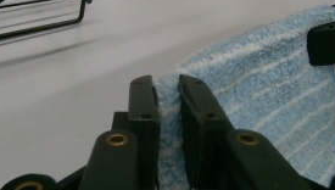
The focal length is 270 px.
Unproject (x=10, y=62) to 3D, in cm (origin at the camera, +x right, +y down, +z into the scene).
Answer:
(-12.1, -2.5, 19.1)

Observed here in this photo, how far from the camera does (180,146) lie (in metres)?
0.096

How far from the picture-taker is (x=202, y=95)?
9.0 cm

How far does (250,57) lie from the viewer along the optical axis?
132 mm

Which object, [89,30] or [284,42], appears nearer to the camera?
[284,42]

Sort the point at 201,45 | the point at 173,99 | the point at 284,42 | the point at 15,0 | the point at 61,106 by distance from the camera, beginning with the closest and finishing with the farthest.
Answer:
the point at 173,99 < the point at 284,42 < the point at 61,106 < the point at 15,0 < the point at 201,45

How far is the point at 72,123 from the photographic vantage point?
18.2cm

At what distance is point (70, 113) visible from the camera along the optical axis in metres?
0.185

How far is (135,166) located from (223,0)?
317mm

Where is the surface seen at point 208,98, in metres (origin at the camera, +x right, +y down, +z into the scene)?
(0.013, 0.001, 0.088)

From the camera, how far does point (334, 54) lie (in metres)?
0.154

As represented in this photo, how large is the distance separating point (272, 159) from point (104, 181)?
39mm

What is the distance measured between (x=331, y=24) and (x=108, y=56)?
15.9cm

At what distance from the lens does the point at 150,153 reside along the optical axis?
0.260ft

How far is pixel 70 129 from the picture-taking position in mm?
179

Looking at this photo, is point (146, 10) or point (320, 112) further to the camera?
point (146, 10)

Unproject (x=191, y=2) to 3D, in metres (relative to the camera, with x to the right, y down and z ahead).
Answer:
(0.028, -0.111, 0.314)

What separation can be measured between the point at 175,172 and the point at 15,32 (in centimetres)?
18.8

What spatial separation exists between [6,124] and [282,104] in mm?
170

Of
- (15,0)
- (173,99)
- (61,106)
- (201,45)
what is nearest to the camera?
(173,99)

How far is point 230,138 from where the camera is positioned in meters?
0.073

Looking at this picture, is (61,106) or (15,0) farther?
(15,0)

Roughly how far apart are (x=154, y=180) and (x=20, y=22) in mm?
202
